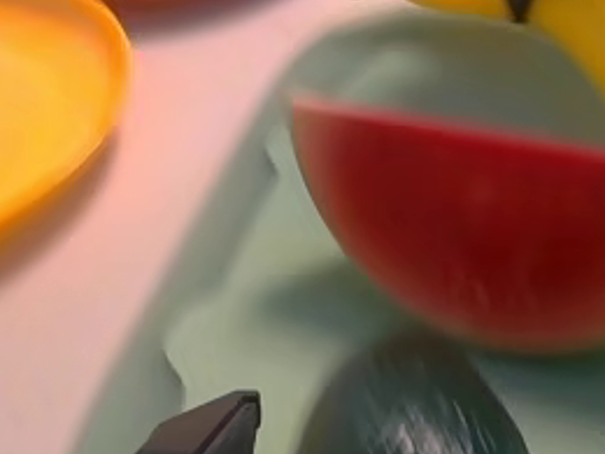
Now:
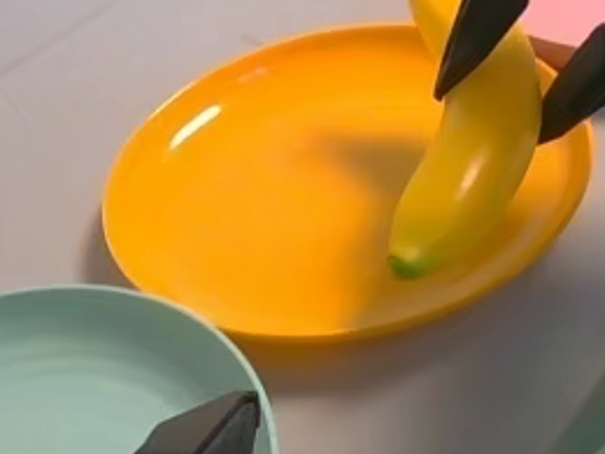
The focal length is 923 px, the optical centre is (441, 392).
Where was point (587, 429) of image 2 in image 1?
[160, 305]
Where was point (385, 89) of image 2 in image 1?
out of view
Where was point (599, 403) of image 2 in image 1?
[168, 280]
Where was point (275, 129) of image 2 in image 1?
out of view
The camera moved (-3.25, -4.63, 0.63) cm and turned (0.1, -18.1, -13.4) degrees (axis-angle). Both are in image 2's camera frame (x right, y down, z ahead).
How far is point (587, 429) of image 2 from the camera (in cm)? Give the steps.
In image 1: (160, 305)
Lens distortion: small
With the camera's turn undone = (160, 305) rotated by (-0.1, 18.1, 13.4) degrees = (483, 283)
Disparity in y = 283 - 429 = -146 px
Pixels from centre = 283 - 392 = -109 px
Depth = (focal length · move down - pixels from centre · move ahead) / disparity = (923 · (-4.63) - (-109) · 0.63) / (-146) = (-4273.49 - (-68.67)) / (-146) = -4204.82 / (-146) = 28.8 cm
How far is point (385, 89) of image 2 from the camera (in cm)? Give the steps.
In image 1: out of view, so can't triangulate
Depth by eye ≈ 41.4 cm
